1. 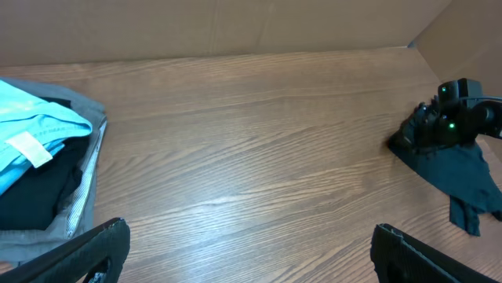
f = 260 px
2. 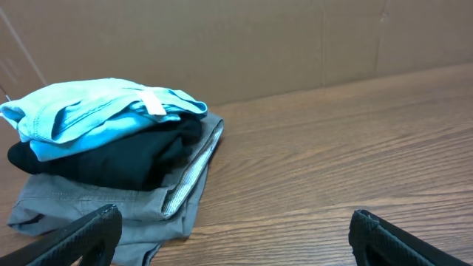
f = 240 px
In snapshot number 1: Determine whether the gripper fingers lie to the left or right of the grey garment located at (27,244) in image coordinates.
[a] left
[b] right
[b]
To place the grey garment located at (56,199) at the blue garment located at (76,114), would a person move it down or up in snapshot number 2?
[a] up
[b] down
[a]
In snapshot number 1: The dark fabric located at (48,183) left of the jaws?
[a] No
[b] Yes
[b]
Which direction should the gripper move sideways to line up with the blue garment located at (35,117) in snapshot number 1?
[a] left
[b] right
[a]
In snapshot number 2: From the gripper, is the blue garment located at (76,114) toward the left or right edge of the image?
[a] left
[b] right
[a]
